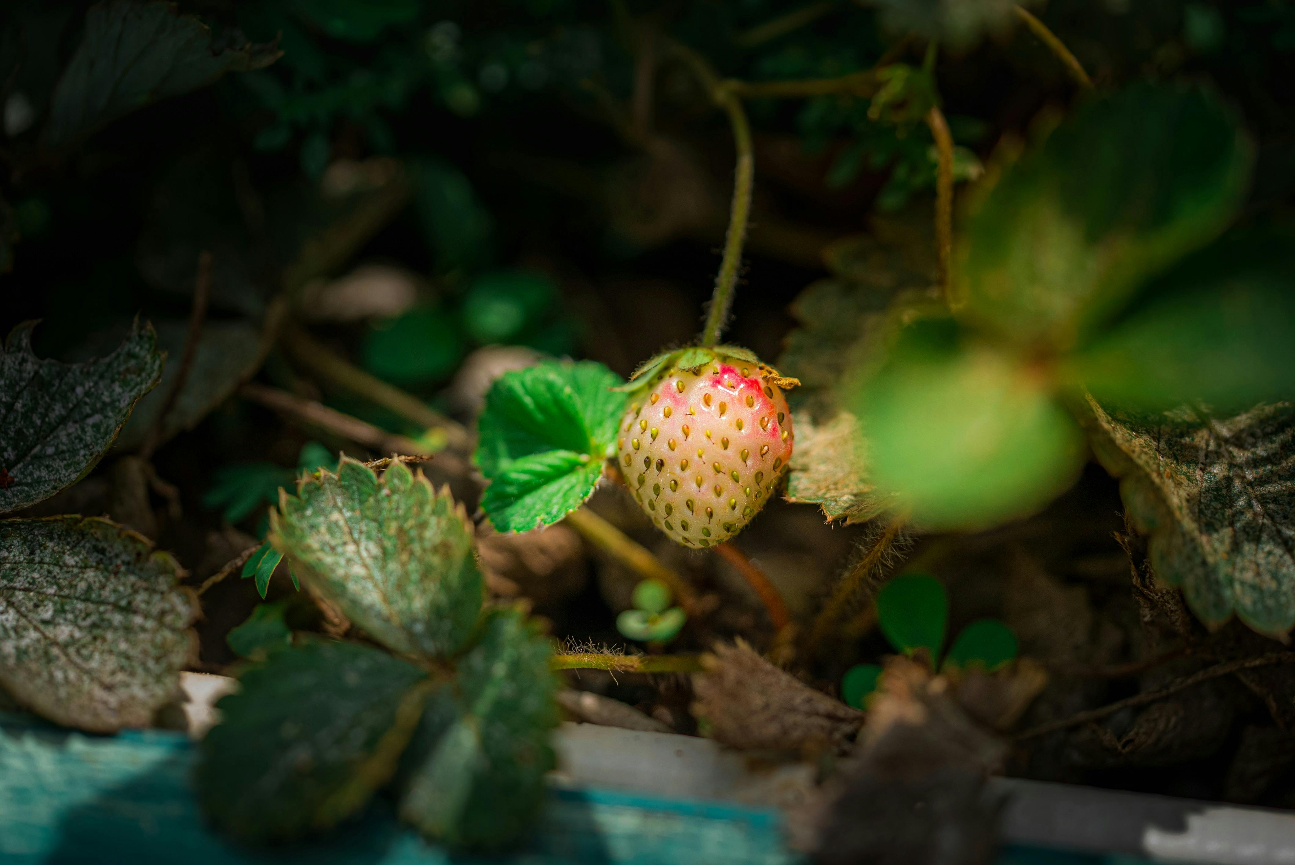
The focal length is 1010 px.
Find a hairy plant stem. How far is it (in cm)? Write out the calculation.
Location: (944, 198)
Edges: (936, 105), (950, 299)
Apparent size = √((950 − 936)² + (299 − 105)²) = 195 px
Physical size ≈ 2.8 cm
Depth = focal length × physical size / apparent size = 1010 × 2.8 / 195 = 14.5 cm
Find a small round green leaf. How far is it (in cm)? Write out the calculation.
Location: (385, 554)
Edges: (302, 490), (476, 622)
Apparent size = √((476 − 302)² + (622 − 490)²) = 218 px
Physical size ≈ 2.5 cm
Depth = focal length × physical size / apparent size = 1010 × 2.5 / 218 = 11.6 cm
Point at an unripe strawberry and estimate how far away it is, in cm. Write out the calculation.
Location: (705, 444)
Edges: (676, 540), (736, 348)
Apparent size = √((736 − 676)² + (540 − 348)²) = 201 px
Physical size ≈ 2.5 cm
Depth = focal length × physical size / apparent size = 1010 × 2.5 / 201 = 12.6 cm
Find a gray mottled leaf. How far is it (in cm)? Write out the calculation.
Location: (486, 739)
Edges: (452, 841), (525, 620)
Apparent size = √((525 − 452)² + (841 − 620)²) = 233 px
Physical size ≈ 2.4 cm
Depth = focal length × physical size / apparent size = 1010 × 2.4 / 233 = 10.4 cm
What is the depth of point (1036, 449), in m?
0.104
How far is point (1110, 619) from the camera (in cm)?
15.0
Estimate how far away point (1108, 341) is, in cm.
10.3
